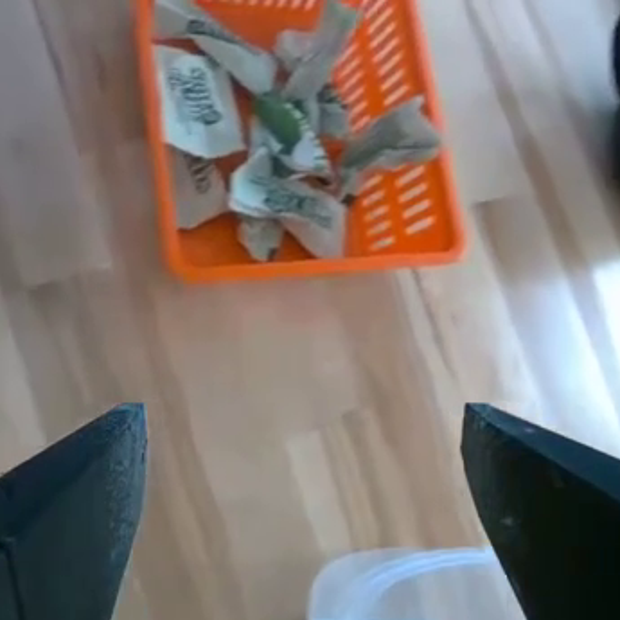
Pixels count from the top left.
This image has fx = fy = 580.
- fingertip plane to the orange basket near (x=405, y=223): 14.4 cm
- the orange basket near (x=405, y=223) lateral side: Right
